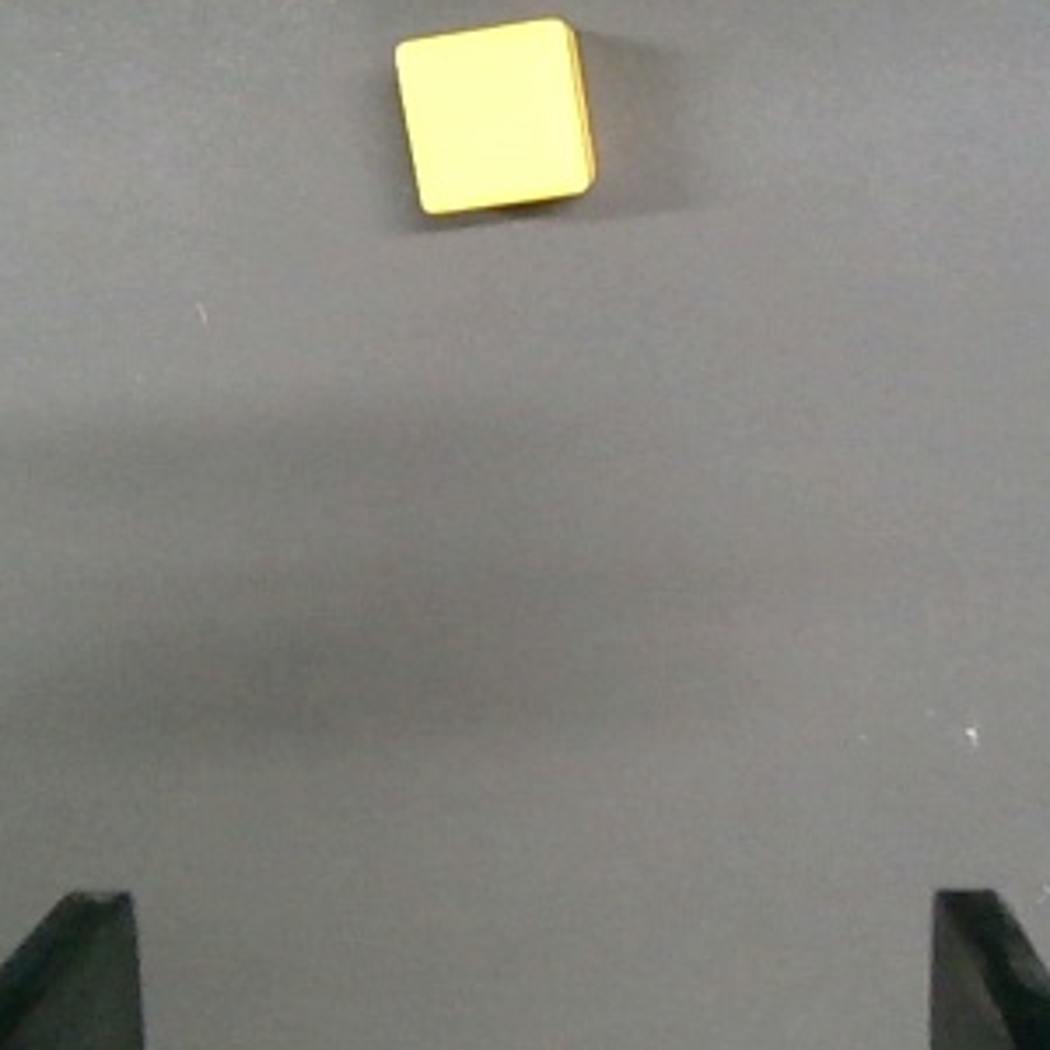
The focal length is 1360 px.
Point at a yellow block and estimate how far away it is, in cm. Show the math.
Location: (491, 96)
Edge pixels: (406, 130), (586, 103)
Size in pixels = √((586 - 406)² + (130 - 103)²) = 182 px
Physical size ≈ 5.2 cm
Distance from the camera = focal length · physical size / size in pixels = 1360 · 5.2 / 182 = 38.9 cm
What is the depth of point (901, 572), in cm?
47.5
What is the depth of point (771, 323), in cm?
45.4
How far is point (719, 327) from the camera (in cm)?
45.6
